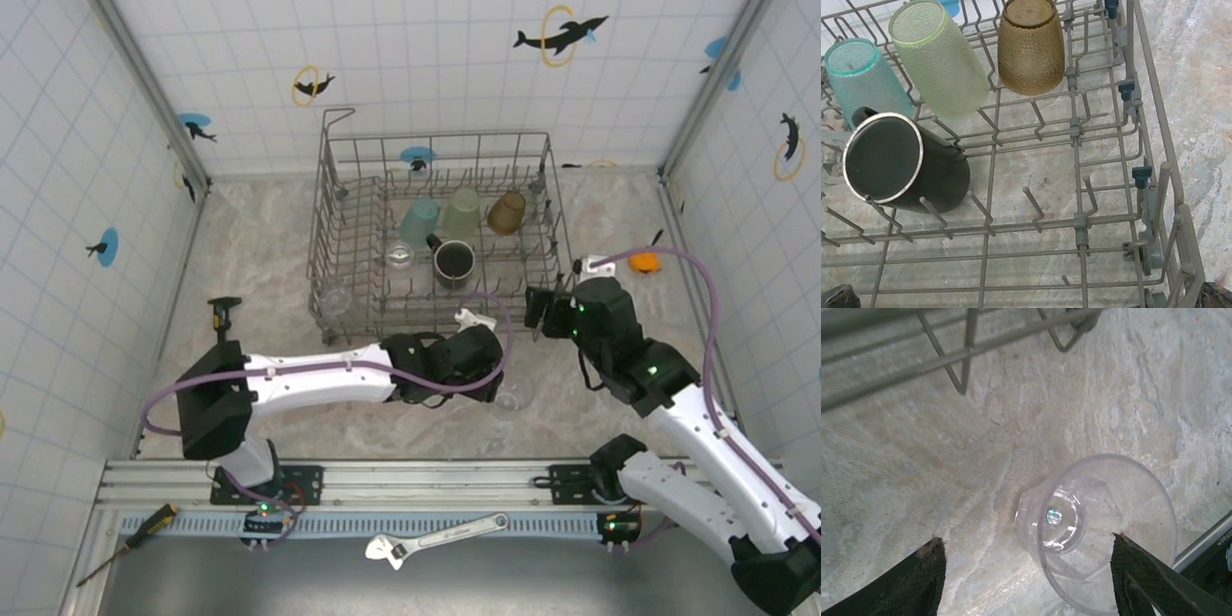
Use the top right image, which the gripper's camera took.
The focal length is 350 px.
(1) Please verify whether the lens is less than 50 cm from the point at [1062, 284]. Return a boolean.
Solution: True
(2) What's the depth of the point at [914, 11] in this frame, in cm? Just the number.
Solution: 33.5
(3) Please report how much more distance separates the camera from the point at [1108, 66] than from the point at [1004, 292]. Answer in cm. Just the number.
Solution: 7.6
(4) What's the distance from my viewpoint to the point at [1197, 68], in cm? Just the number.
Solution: 41.5
